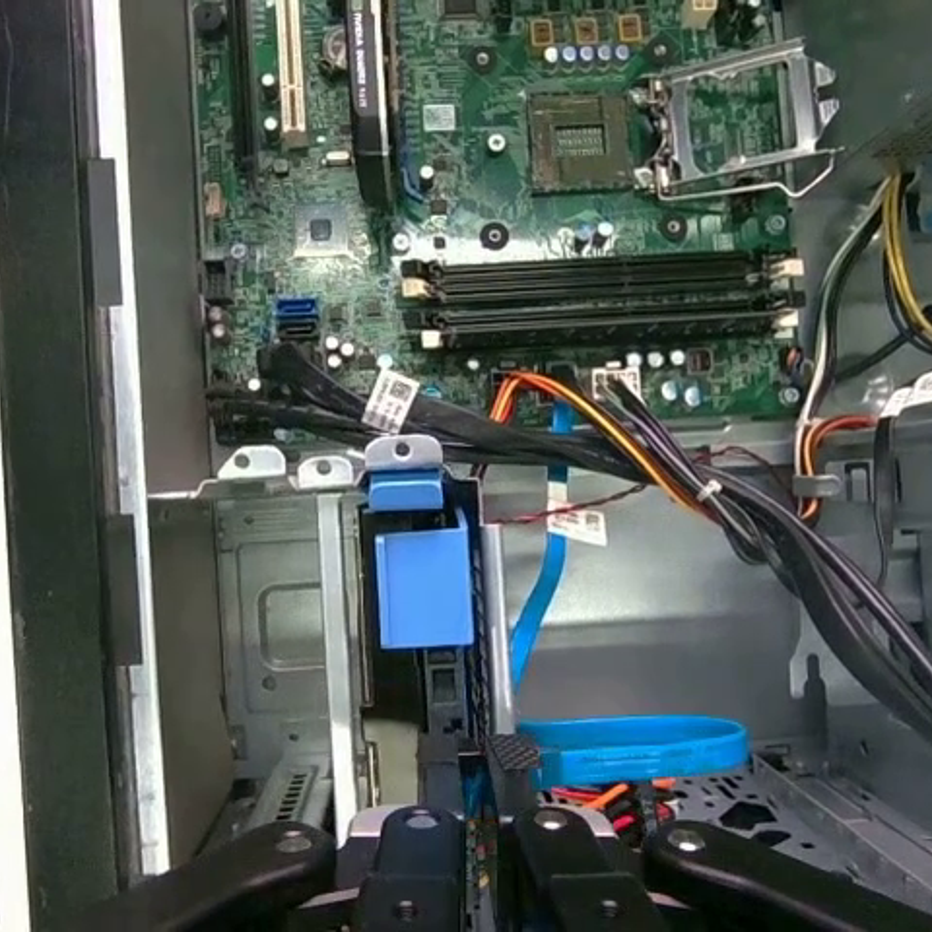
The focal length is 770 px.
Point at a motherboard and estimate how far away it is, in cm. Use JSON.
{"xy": [455, 193], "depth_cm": 31.9}
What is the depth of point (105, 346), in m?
0.163
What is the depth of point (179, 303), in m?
0.273
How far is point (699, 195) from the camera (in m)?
0.315
